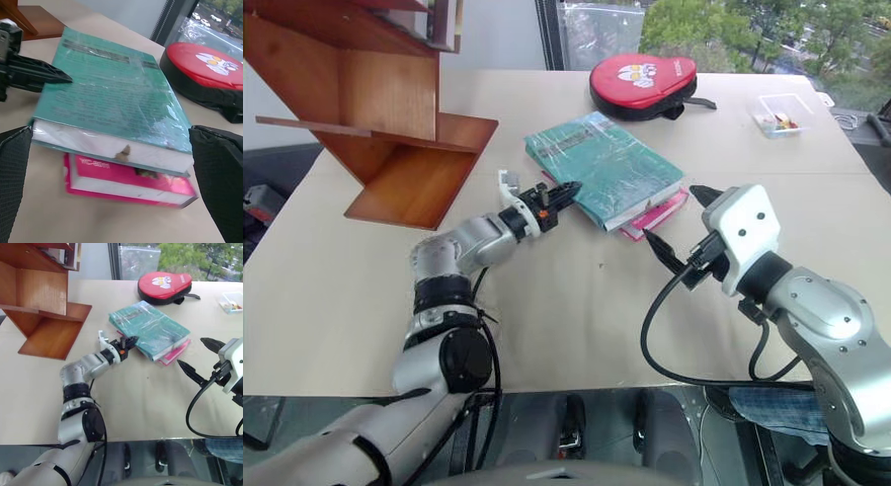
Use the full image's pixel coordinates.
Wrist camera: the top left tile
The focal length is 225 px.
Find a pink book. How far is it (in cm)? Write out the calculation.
Pixel: (130, 182)
Opposite edges: (65, 173), (195, 192)
Span in pixels = sqrt((195 - 65)^2 + (192 - 173)^2) = 131 px
Actual span ≈ 14.1 cm
Depth = focal length * actual span / span in pixels = 225 * 14.1 / 131 = 24.2 cm
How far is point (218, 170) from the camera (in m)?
0.076
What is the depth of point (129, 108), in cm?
25.5
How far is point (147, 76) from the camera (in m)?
0.340
